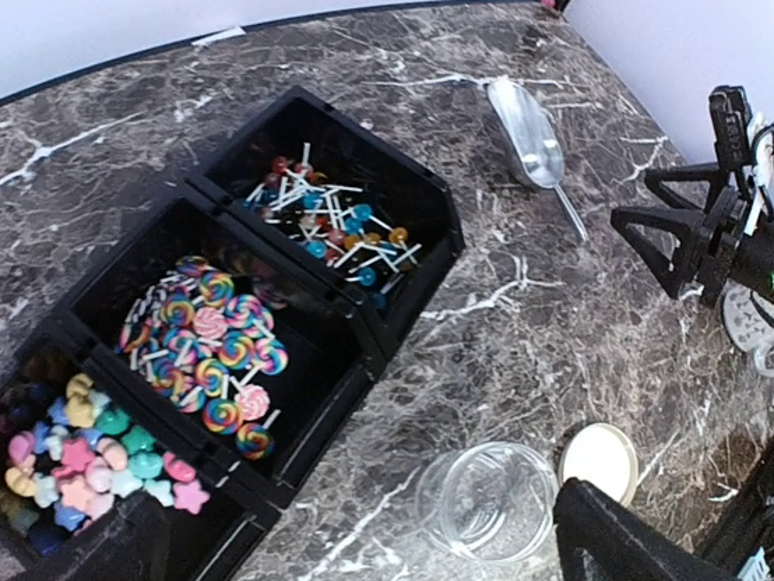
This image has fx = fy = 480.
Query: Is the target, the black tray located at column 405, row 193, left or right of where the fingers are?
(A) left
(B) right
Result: B
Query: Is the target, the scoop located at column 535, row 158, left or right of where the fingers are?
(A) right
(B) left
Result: A
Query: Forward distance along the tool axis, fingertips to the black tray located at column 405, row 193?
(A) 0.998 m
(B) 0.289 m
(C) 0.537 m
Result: B
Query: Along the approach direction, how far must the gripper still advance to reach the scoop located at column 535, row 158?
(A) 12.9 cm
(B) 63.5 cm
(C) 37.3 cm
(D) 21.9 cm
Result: C
